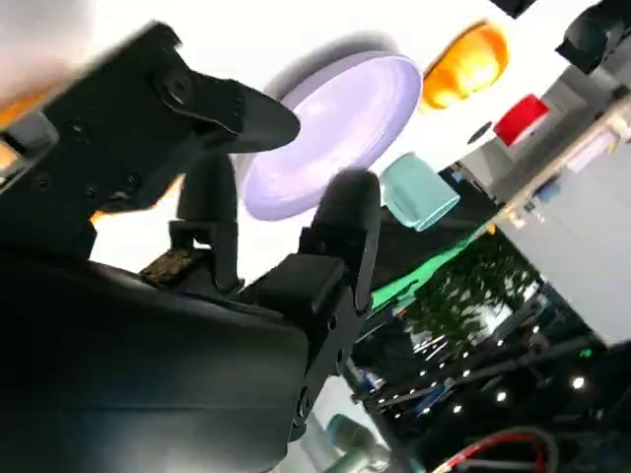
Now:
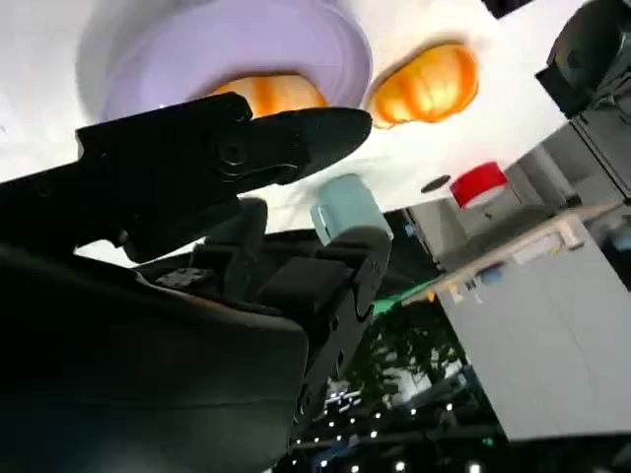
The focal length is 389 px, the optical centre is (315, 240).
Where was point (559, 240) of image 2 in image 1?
[614, 137]
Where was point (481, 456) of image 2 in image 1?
[583, 368]
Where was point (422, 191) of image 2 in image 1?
[468, 143]
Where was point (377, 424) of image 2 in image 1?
[467, 362]
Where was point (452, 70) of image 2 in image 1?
[486, 52]
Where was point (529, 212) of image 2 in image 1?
[574, 117]
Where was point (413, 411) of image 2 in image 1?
[500, 342]
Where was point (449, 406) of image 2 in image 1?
[535, 328]
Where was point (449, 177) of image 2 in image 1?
[491, 123]
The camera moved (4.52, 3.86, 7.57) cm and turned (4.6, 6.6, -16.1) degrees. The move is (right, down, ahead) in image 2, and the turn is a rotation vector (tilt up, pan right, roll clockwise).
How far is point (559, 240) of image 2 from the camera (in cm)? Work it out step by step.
Same point in image 1: (614, 137)
Lens distortion: small
Corrected for the turn = (614, 137) rotated by (-4.6, -6.6, 16.1) degrees = (557, 249)
Disparity in y = 249 - 240 = 9 px, too small to triangulate
Depth by eye ≈ 192.9 cm
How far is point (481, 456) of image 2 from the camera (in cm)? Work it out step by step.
Same point in image 1: (583, 368)
Lens distortion: small
Corrected for the turn = (583, 368) rotated by (-4.6, -6.6, 16.1) degrees = (483, 456)
Disparity in x = 483 - 481 = 2 px, too small to triangulate
Depth by eye ≈ 380.0 cm
